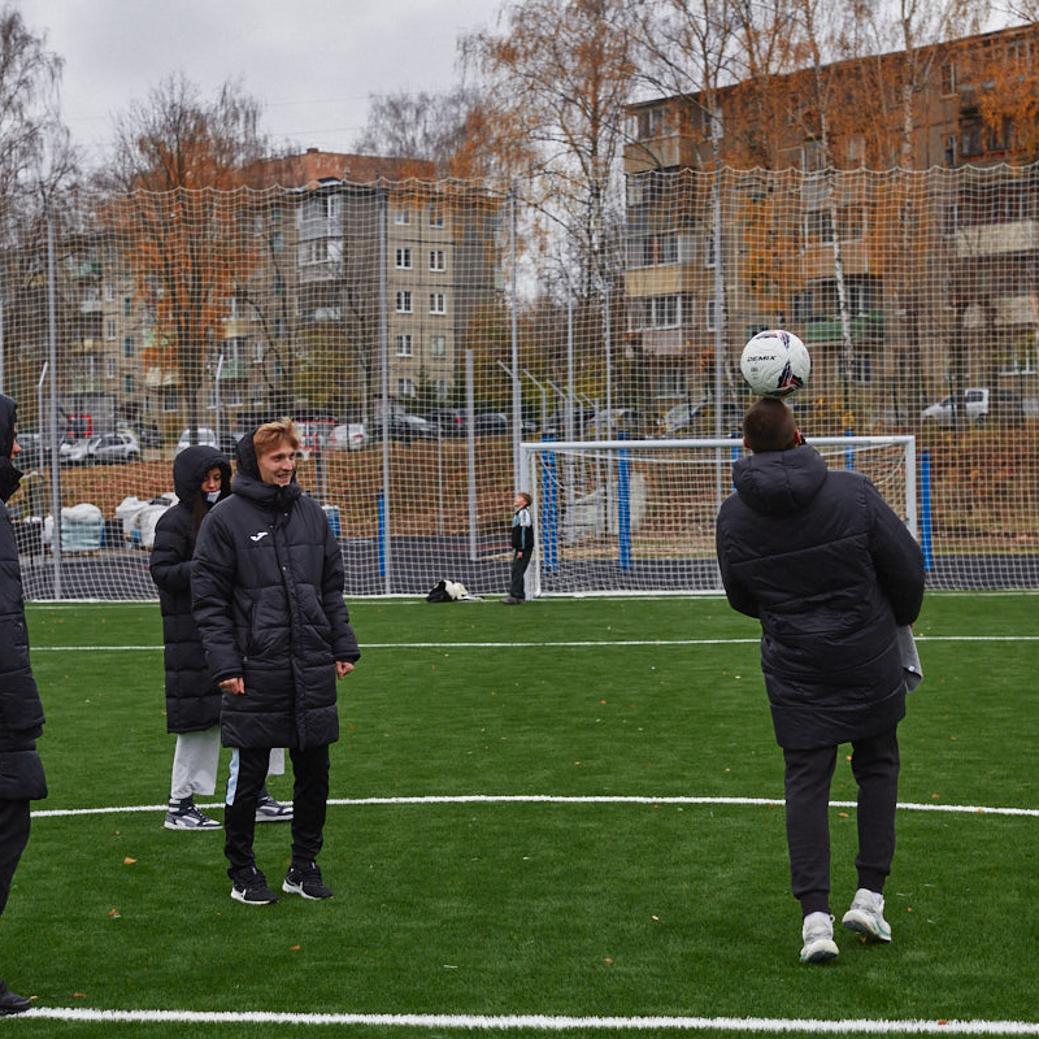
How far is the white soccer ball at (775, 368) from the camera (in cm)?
514.5
